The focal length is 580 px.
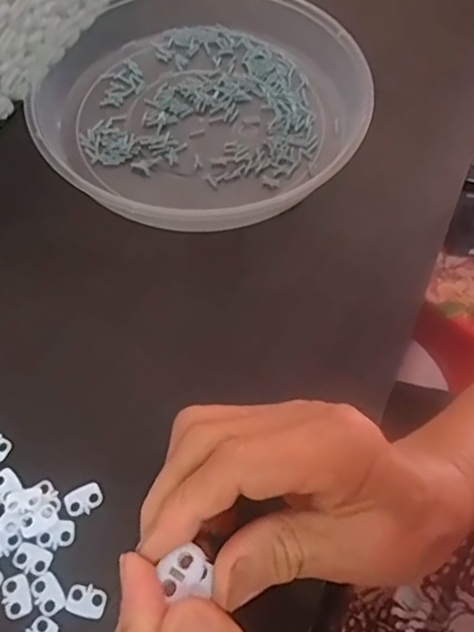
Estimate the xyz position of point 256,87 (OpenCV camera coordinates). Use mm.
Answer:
(15, -176, 447)

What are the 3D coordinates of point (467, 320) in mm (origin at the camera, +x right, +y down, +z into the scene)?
(279, 5, 712)

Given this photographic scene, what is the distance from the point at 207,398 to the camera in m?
0.335

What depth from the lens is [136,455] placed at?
314 millimetres

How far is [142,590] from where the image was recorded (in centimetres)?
19.1

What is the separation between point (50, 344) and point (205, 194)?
14.5 centimetres

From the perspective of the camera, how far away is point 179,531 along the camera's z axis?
0.201m

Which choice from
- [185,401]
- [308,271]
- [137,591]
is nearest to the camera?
[137,591]

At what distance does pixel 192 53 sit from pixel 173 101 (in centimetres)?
5.9

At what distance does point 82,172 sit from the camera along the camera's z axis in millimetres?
407

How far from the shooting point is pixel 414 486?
21.4cm

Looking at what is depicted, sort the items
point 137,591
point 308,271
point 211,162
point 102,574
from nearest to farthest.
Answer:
point 137,591, point 102,574, point 308,271, point 211,162

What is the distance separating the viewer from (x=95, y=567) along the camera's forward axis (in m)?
0.287

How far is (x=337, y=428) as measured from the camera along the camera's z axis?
20.6 centimetres

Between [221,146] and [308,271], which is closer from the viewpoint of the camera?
[308,271]

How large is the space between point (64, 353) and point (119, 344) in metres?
0.034

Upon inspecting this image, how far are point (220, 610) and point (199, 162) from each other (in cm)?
30.1

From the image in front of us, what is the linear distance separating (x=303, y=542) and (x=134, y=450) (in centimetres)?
13.5

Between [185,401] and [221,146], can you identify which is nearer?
[185,401]

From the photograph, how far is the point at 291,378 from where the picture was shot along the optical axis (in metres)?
0.342

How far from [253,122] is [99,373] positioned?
221mm

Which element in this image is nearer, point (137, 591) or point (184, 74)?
point (137, 591)

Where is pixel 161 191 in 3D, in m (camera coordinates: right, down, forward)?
(-0.053, -0.086, 0.399)
